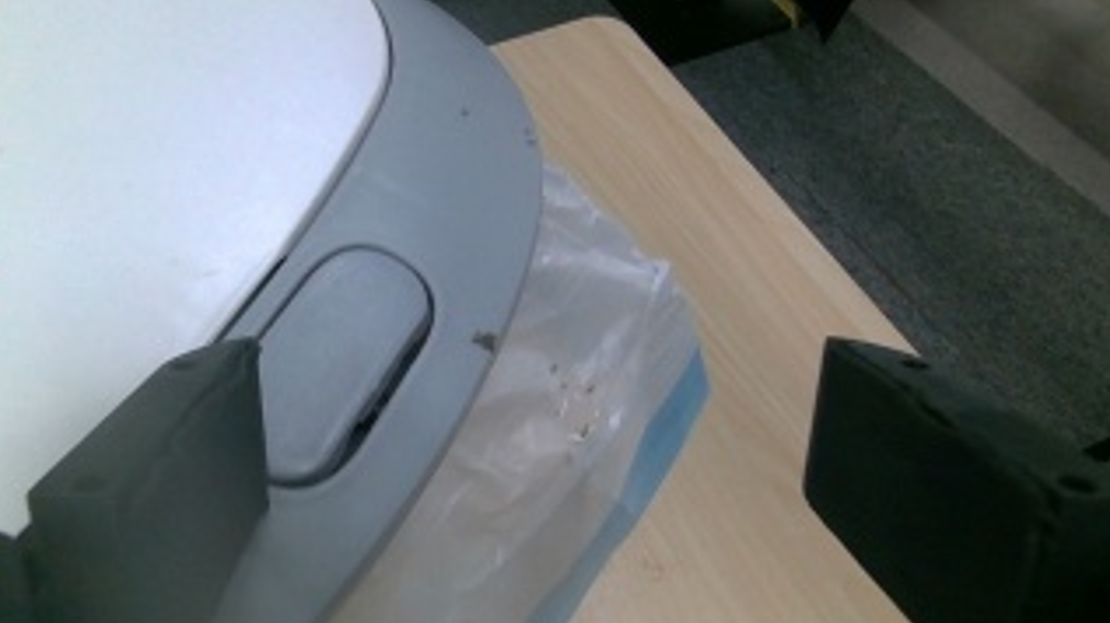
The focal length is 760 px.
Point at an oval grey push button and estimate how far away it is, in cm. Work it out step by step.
Location: (341, 358)
Endpoints: (270, 324), (380, 405)
Span in the image = √((380 - 270)² + (405 - 324)²) = 137 px
Actual span ≈ 2.1 cm
Distance from the camera = focal length · actual span / span in the image = 760 · 2.1 / 137 = 11.6 cm
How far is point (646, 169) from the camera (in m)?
0.476
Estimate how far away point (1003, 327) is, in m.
1.188
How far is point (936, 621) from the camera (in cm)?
7.8
